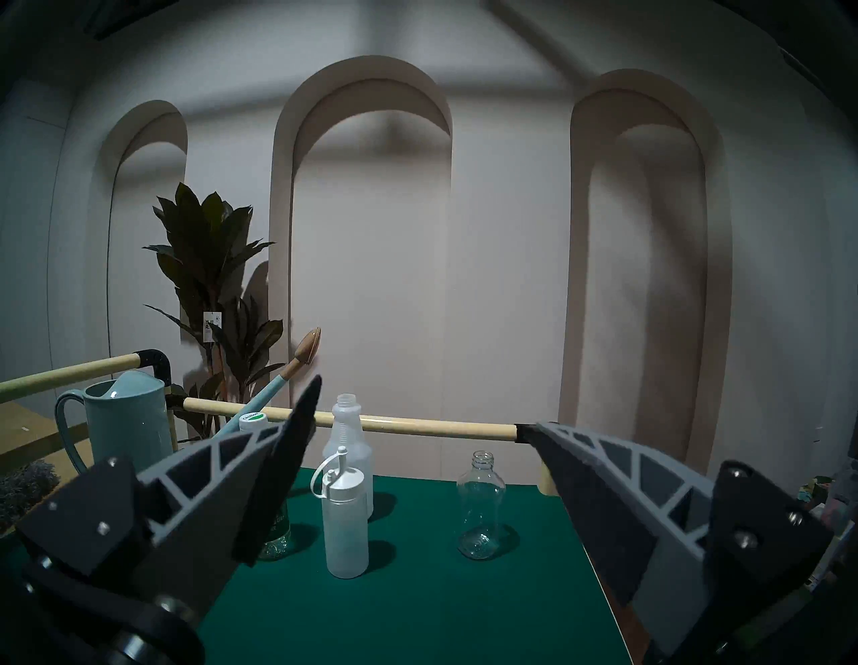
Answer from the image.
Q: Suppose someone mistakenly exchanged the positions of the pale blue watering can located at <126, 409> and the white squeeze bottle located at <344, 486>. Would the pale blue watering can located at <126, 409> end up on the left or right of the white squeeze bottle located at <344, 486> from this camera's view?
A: right
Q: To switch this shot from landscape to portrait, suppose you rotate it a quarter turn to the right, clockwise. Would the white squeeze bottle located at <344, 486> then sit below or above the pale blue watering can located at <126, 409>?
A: below
